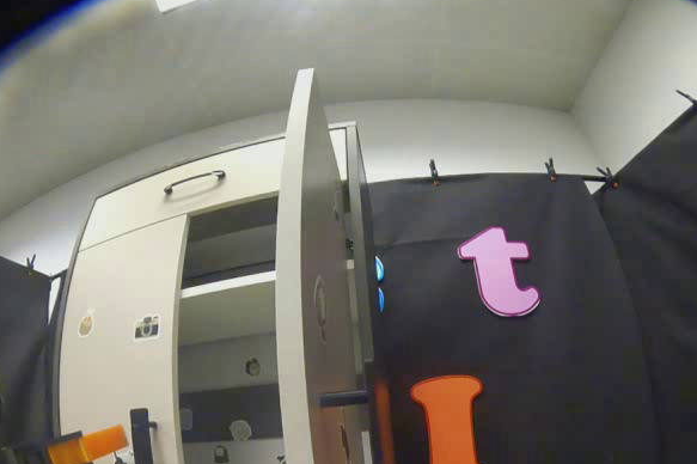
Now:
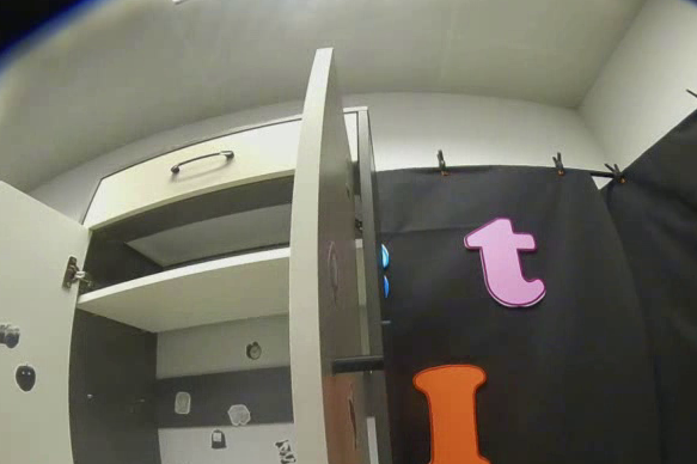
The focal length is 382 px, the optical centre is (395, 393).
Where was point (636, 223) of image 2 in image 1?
[629, 227]
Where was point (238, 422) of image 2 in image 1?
[240, 437]
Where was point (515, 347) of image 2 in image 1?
[511, 356]
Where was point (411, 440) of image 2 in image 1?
[410, 451]
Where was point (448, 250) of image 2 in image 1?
[442, 261]
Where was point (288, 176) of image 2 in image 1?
[275, 198]
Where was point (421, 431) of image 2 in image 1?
[419, 441]
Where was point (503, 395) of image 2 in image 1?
[500, 404]
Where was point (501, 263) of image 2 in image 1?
[495, 273]
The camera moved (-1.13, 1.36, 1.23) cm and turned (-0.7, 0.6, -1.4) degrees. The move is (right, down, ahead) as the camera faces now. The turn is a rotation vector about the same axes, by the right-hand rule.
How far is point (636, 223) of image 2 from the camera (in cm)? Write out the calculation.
Same point in image 1: (629, 227)
Lens distortion: too large to triangulate
Estimated depth ≈ 59.4 cm
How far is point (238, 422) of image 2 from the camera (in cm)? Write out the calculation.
Same point in image 1: (240, 437)
Lens distortion: too large to triangulate
Estimated depth ≈ 50.9 cm
